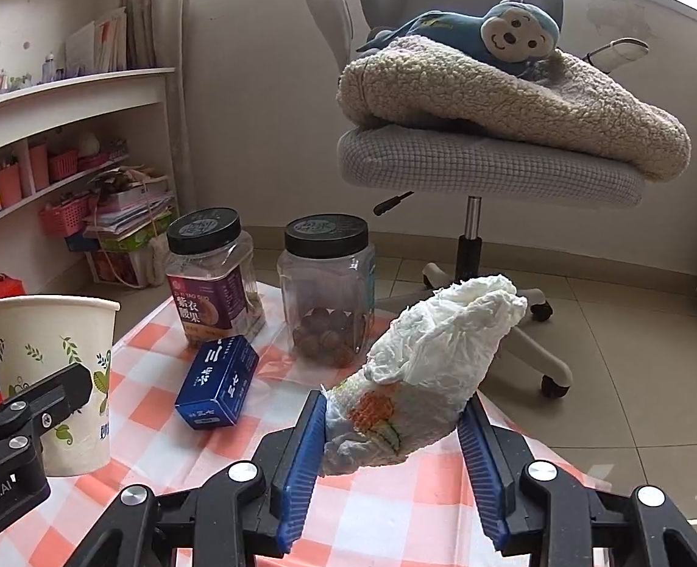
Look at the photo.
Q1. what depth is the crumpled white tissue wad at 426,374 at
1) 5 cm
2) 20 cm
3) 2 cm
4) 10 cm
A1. 4

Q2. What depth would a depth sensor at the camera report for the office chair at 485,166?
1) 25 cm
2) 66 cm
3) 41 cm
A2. 3

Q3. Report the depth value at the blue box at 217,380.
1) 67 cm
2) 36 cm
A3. 2

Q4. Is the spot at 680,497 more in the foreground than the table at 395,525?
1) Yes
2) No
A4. 2

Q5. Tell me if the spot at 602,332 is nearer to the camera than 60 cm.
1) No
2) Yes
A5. 1

